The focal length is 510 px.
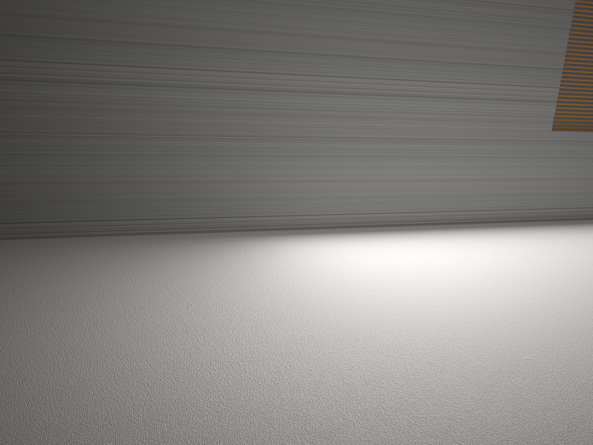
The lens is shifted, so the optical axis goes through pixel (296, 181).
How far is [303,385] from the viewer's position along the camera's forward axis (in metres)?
1.74

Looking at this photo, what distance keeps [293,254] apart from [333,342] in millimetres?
883

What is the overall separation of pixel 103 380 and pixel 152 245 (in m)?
1.20

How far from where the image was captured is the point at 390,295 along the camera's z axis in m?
2.43

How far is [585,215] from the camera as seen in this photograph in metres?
3.83

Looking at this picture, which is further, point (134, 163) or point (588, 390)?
point (134, 163)

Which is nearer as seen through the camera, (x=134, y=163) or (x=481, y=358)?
(x=481, y=358)

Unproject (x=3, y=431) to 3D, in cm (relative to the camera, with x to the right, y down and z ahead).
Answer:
(-83, 71, 146)

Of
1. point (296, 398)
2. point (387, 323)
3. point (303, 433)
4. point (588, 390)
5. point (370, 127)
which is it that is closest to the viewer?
point (303, 433)

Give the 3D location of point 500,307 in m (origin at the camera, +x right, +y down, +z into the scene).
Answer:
(0.95, 0.58, 2.38)

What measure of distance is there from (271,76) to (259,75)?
0.07m

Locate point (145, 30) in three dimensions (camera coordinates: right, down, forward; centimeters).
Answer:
(-81, -80, 272)

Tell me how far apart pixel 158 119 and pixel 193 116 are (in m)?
0.19

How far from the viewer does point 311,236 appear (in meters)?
3.15

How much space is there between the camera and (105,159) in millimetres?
2836

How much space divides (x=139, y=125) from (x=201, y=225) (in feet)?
2.26

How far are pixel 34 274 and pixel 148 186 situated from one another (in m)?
0.77

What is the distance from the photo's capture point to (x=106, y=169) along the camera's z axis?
112 inches

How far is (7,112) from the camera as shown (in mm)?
2649

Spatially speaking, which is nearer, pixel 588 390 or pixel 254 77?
pixel 588 390

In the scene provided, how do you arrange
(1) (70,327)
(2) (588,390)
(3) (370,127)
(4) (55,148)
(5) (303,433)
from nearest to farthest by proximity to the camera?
1. (5) (303,433)
2. (2) (588,390)
3. (1) (70,327)
4. (4) (55,148)
5. (3) (370,127)

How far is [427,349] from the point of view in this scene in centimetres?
200

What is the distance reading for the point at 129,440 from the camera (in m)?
1.45
